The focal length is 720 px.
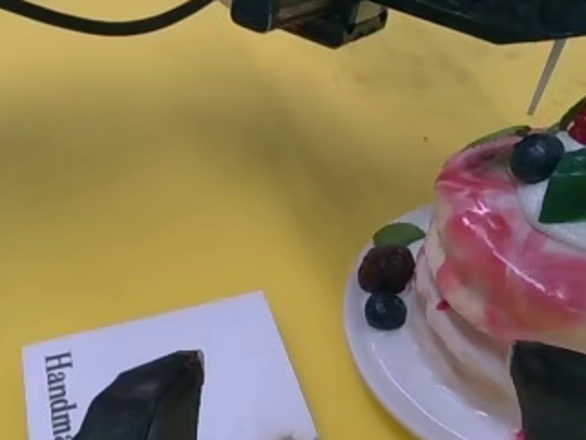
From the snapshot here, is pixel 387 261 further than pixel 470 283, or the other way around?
pixel 387 261

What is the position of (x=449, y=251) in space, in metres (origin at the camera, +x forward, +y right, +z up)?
(0.207, 0.045, -0.009)

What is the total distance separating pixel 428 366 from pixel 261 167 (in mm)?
131

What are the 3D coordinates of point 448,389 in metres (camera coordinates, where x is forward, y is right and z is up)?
(0.216, 0.048, -0.053)

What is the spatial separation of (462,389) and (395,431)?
26 millimetres

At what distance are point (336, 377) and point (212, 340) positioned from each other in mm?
44

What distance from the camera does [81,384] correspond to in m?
0.226

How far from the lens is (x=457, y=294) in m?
0.206

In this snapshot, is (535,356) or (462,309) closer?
(535,356)

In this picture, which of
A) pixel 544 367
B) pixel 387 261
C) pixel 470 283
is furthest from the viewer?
pixel 387 261

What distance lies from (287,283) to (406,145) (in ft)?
0.334

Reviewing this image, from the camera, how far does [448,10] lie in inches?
8.77

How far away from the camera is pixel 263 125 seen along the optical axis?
342mm

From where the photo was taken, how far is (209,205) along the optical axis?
0.986ft

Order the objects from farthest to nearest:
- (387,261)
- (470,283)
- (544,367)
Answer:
1. (387,261)
2. (470,283)
3. (544,367)

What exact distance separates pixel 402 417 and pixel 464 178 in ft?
0.244

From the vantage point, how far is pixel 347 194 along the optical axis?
1.000 feet

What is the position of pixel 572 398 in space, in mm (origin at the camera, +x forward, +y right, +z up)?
(79, 32, -20)

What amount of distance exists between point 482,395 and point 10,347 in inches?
6.33

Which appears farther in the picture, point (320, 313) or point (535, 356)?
point (320, 313)

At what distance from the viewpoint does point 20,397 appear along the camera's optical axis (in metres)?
0.231

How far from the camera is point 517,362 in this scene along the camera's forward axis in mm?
96

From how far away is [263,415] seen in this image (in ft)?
0.718
